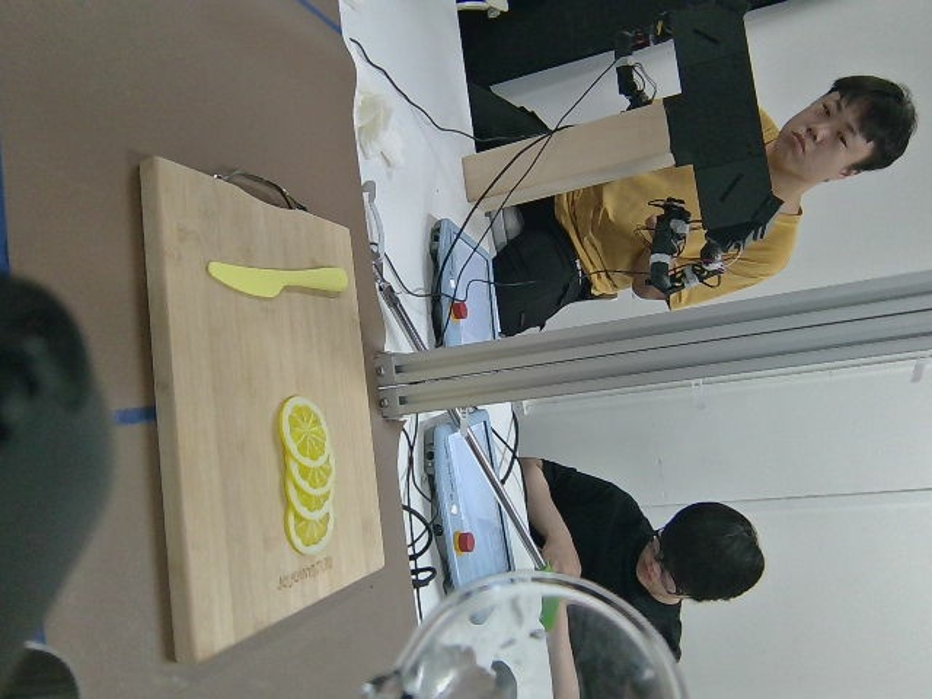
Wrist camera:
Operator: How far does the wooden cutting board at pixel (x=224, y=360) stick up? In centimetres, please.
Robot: Around 1.9 centimeters
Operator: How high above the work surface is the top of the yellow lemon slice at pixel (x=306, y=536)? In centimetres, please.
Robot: Around 2.0 centimeters
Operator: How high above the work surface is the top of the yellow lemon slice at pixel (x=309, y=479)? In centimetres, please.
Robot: Around 2.8 centimeters
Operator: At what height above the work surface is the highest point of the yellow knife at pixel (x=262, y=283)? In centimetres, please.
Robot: Around 2.2 centimeters
